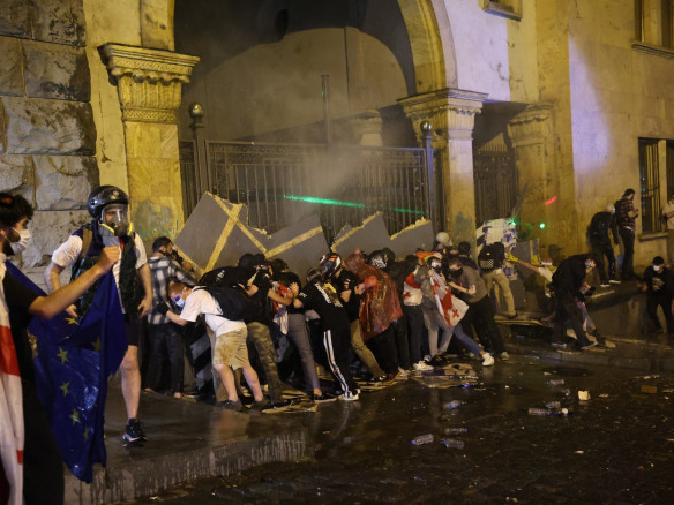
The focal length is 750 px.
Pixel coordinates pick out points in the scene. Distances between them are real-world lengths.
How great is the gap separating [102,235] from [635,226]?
14.3 metres

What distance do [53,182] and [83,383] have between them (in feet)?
17.0

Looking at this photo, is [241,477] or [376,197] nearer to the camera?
[241,477]

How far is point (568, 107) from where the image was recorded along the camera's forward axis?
1564cm

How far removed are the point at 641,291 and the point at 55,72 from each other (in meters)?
11.4

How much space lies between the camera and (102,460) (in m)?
3.72

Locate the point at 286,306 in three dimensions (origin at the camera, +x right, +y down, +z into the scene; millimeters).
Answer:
(-567, 607, 8511)

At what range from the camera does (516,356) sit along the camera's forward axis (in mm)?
11210

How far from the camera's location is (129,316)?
5639 millimetres

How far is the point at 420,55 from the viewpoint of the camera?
45.8 ft

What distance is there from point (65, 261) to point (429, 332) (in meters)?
5.99

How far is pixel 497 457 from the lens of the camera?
5969 millimetres

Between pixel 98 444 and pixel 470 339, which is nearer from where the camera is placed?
pixel 98 444

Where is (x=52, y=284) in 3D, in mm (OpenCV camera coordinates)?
(-2192, 244, 5810)

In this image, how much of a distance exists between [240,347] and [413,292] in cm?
320

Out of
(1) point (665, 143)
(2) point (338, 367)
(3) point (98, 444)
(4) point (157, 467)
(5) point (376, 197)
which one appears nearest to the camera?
(3) point (98, 444)

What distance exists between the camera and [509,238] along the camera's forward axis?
49.4 feet

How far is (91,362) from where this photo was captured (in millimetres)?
3758

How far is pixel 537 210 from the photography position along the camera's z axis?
16114 mm

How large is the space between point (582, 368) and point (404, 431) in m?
4.42

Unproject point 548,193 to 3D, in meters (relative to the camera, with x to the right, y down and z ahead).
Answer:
(4.51, -1.27, 16.00)

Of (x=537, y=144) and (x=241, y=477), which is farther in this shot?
(x=537, y=144)

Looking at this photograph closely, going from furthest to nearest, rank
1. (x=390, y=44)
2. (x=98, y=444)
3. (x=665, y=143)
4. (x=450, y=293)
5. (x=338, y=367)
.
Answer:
(x=665, y=143) → (x=390, y=44) → (x=450, y=293) → (x=338, y=367) → (x=98, y=444)
